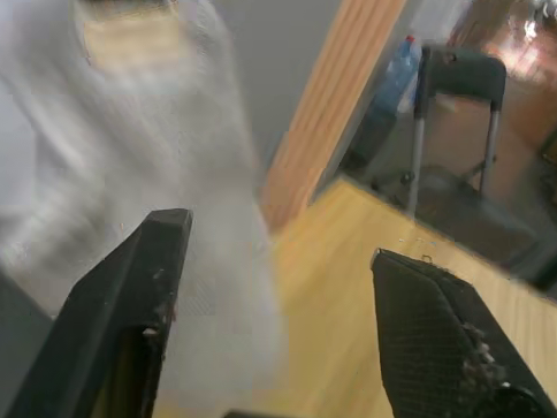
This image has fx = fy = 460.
Is the spot at (x=86, y=303) less than 2.6 cm away from where the picture was taken?
No.
Need the farther of the spot at (x=155, y=253) and the spot at (x=290, y=136) from the camera. Use a full sentence.
When the spot at (x=155, y=253) and the spot at (x=290, y=136) are compared by camera distance, the farther is the spot at (x=290, y=136).
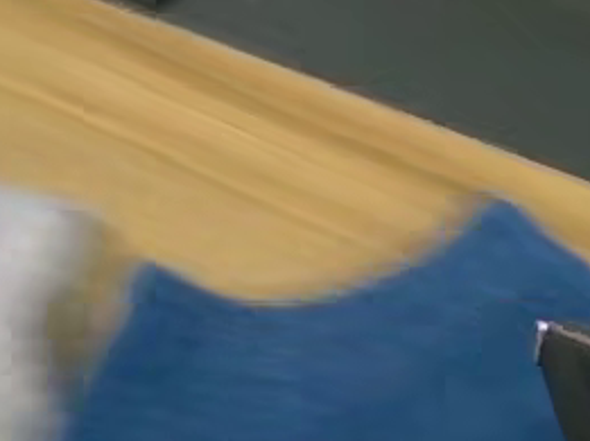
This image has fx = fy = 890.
Is the spot at (x=575, y=213) less than 8 cm away from where the picture was taken?
No.
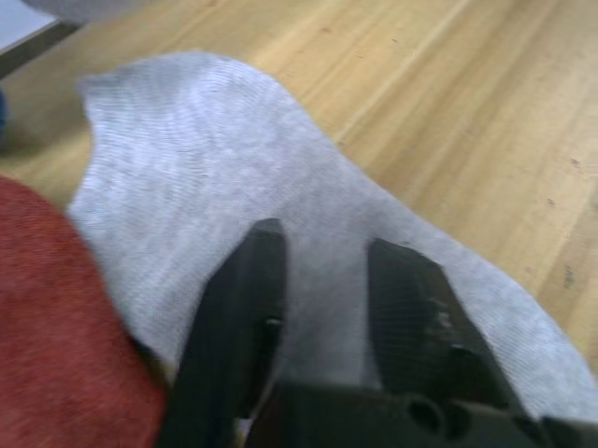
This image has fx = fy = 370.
Is the spot at (x=421, y=294) less than 3.6 cm away from where the picture was taken?
No.
